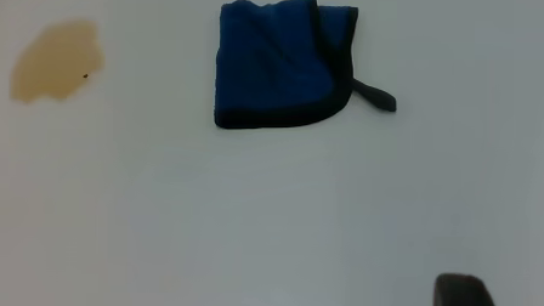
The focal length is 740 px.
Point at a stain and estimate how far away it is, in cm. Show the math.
Pixel: (56, 61)
Edges: (13, 66), (104, 54)
Size in pixels = √((104 − 13)² + (66 − 54)²) = 92 px
Real size ≈ 7.2 cm
Distance = focal length × real size ÷ size in pixels = 740 × 7.2 ÷ 92 = 57.9 cm
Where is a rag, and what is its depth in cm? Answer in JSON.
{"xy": [283, 63], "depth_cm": 57.8}
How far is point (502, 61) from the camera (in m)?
0.57
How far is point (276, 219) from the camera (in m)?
0.51
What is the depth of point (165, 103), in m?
0.57
